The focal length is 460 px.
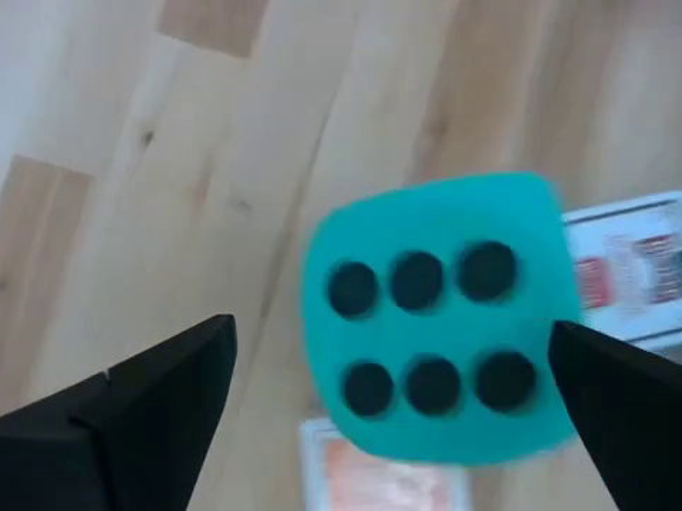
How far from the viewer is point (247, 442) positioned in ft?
0.680

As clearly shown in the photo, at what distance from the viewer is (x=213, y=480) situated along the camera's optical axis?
206 mm

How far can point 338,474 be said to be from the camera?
0.191 meters

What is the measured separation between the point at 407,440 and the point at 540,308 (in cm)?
4.9

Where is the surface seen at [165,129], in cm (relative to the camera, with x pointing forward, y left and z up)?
(21.5, 8.1, 5.8)

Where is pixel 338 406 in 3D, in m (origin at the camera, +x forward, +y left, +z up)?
(0.129, 0.001, -0.042)

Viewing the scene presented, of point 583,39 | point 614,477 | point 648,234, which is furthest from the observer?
point 583,39

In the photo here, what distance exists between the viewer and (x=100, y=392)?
0.068 meters

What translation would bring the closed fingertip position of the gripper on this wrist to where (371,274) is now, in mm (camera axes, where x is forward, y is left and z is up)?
(18, 4, 14)

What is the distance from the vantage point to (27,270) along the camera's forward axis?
21.0 cm

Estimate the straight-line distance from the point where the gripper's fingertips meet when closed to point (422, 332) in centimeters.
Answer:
1.6

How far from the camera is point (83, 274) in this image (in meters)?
0.211

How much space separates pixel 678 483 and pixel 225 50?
8.89 inches

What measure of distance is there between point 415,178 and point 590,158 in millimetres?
85

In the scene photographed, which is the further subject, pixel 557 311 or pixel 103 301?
pixel 103 301

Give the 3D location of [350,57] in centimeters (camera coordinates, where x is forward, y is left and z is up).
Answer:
(21.9, -0.4, 9.4)

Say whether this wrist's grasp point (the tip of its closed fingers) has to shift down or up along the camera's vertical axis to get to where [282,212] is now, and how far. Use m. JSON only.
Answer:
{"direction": "up", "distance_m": 0.039}

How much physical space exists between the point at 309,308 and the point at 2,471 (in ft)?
0.299

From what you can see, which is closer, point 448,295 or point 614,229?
point 448,295

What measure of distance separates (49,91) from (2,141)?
0.102 ft

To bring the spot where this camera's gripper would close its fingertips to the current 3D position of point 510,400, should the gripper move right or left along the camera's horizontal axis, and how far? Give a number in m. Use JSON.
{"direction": "right", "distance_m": 0.030}

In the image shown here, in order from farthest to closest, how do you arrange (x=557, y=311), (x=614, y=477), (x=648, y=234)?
(x=648, y=234) → (x=557, y=311) → (x=614, y=477)

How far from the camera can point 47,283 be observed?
8.27 inches

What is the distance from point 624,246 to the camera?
7.67 inches

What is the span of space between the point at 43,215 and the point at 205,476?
140 millimetres

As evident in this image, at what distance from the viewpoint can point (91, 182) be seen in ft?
0.700

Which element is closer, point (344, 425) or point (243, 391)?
point (344, 425)
